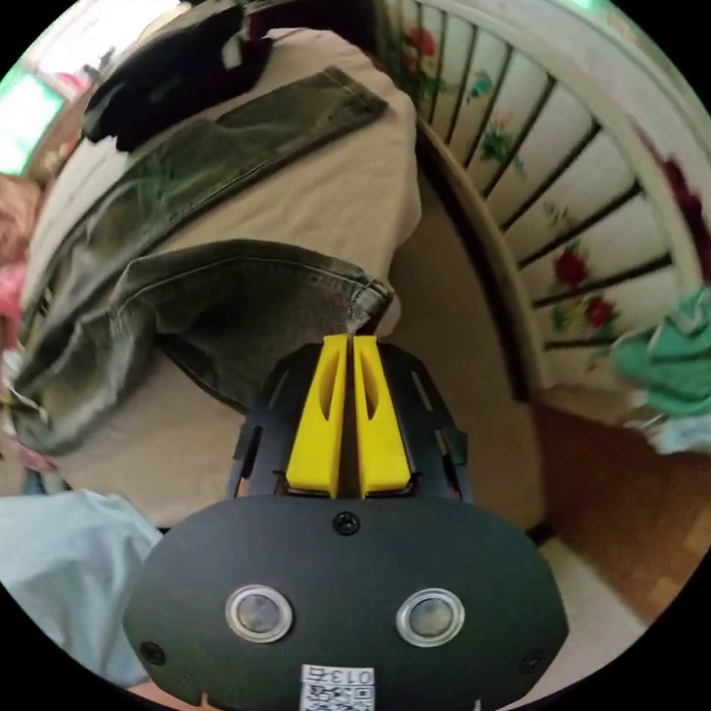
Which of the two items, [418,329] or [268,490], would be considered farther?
[418,329]

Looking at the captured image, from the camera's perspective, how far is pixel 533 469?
0.906 m

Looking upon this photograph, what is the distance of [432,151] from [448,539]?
1.069m

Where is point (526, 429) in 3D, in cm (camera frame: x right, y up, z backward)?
(76.0, -33.5, -89.6)

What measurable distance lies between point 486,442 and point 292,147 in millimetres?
1127

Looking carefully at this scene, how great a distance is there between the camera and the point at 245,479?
0.062m

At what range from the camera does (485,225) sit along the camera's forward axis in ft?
2.208

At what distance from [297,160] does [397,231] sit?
0.152 m

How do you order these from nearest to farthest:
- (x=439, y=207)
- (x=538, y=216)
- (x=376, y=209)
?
(x=376, y=209)
(x=538, y=216)
(x=439, y=207)

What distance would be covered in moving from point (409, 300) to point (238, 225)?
2.454 feet

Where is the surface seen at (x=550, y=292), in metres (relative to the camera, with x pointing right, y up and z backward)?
(0.535, 0.160, -0.519)

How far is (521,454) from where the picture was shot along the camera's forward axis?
0.903 m

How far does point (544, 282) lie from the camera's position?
0.529m

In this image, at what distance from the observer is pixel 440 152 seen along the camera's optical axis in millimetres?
647

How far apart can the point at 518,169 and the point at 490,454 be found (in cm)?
103.3

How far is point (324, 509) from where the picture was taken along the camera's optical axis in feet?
0.161

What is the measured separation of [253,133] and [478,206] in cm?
72.7

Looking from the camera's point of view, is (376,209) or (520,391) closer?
(376,209)

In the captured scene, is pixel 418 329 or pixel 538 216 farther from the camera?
pixel 418 329

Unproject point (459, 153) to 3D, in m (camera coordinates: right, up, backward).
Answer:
(0.369, 0.679, -0.601)

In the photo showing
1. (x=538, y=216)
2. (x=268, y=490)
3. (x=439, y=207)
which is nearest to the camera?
(x=268, y=490)

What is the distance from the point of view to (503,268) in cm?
69.4

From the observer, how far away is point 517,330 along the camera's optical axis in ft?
2.467
